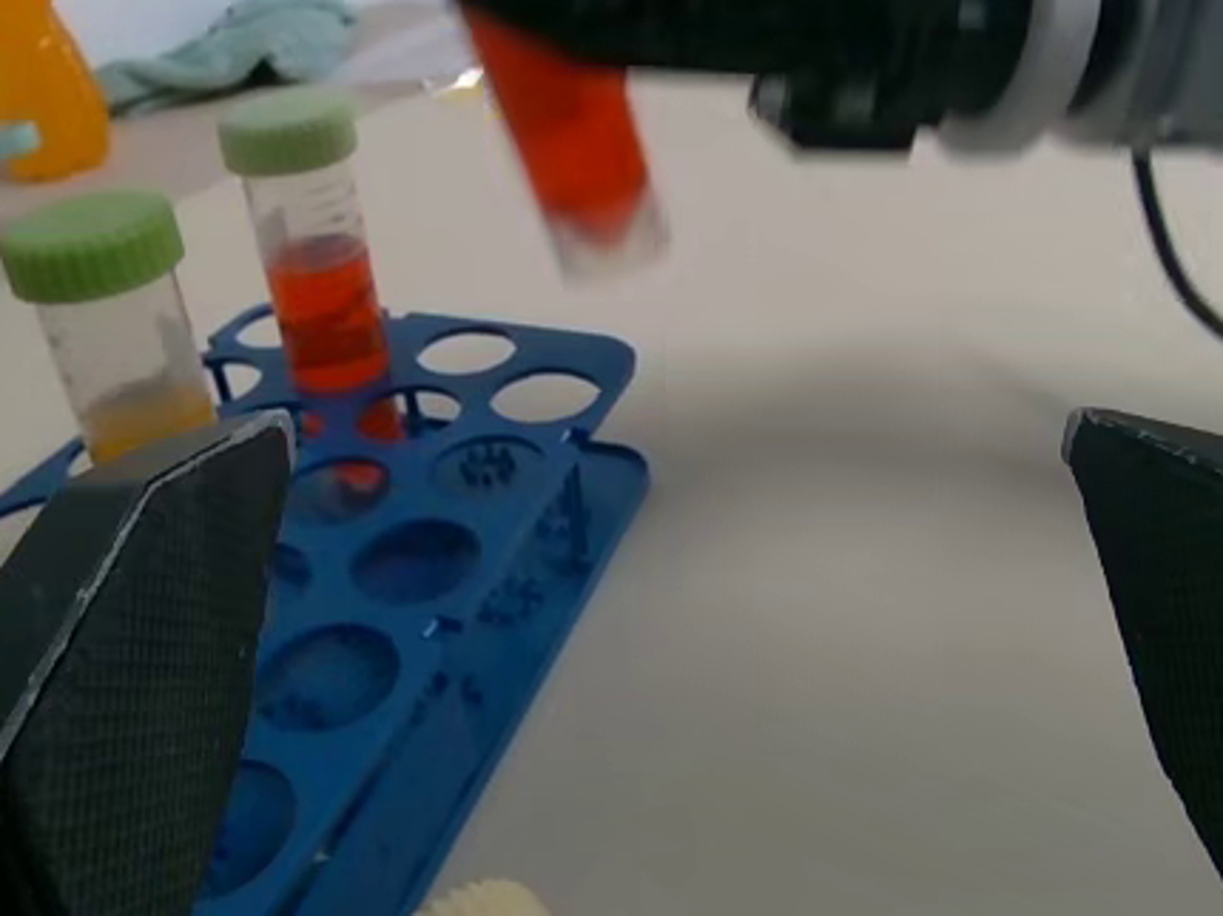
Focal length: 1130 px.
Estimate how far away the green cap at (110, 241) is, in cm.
20.8
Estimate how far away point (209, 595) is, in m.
0.081
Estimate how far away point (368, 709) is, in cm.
20.5
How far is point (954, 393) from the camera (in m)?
0.355
